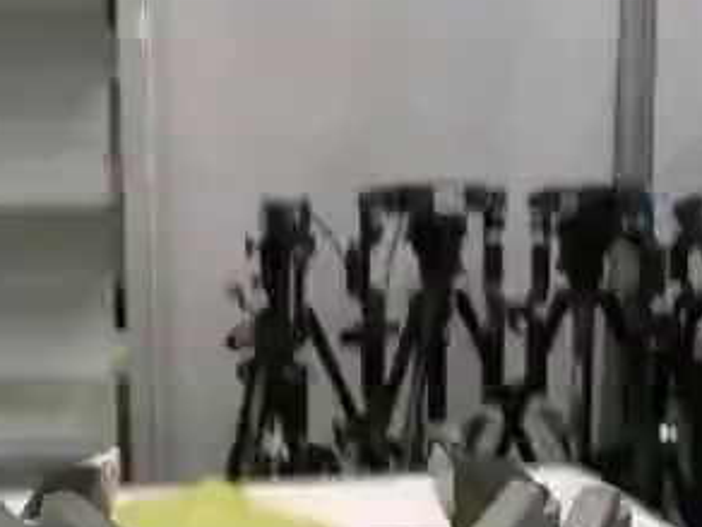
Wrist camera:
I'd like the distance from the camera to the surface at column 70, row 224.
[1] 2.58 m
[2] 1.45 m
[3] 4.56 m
[2]
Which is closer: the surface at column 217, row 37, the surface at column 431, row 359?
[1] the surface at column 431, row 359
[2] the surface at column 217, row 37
[1]
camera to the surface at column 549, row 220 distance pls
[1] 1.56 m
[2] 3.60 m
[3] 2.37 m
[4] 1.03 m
[1]
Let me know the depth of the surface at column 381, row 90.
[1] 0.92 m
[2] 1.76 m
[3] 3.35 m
[2]
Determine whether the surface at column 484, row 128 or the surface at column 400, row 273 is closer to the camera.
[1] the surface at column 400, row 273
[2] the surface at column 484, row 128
[1]
